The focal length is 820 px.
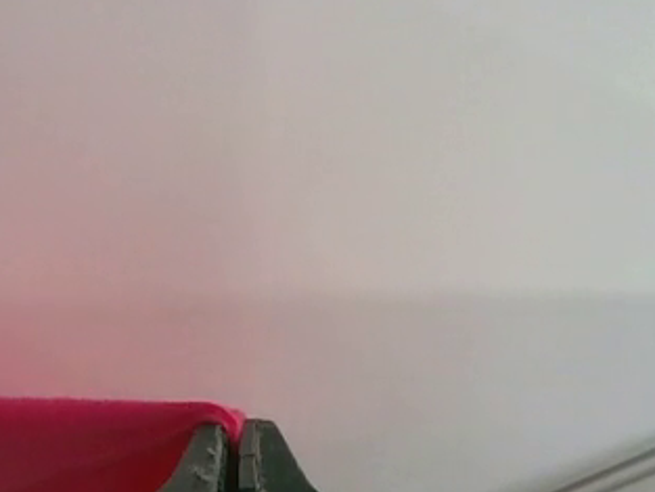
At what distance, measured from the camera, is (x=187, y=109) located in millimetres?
456

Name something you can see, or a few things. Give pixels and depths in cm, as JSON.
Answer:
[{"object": "pale wall", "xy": [423, 74], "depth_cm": 48.0}]

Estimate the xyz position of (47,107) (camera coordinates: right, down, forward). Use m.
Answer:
(-0.149, -0.073, 0.432)

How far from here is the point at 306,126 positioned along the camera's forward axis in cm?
48.6

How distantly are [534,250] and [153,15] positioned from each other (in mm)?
338

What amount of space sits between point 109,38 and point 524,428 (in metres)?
0.587

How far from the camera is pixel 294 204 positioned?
20.81 inches

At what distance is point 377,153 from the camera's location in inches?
20.27

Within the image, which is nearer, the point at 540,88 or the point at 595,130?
the point at 540,88

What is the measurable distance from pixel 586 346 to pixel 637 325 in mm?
45

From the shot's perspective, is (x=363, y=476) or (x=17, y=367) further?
(x=363, y=476)

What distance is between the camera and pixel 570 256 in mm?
639

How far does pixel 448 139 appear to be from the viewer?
20.51 inches

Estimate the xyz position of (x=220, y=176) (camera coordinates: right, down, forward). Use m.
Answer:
(-0.065, -0.041, 0.497)

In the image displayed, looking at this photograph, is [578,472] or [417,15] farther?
[578,472]

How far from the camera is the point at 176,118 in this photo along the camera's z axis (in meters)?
0.459

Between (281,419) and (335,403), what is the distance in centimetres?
5.0

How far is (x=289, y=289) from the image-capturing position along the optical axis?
588mm
